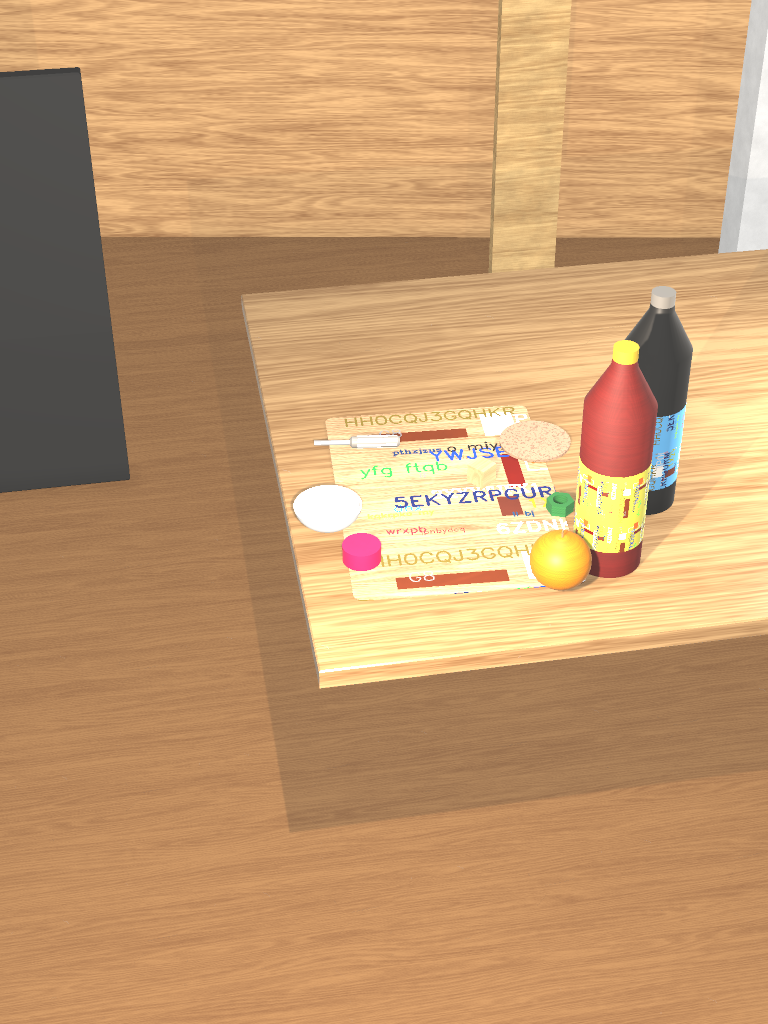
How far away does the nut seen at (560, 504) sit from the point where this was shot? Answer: 6.9ft
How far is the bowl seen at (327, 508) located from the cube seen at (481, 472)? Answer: 0.7ft
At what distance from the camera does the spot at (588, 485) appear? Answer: 6.3ft
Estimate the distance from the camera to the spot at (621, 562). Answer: 6.5ft
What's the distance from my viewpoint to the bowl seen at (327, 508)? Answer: 6.9ft
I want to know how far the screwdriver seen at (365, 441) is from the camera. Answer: 7.3ft
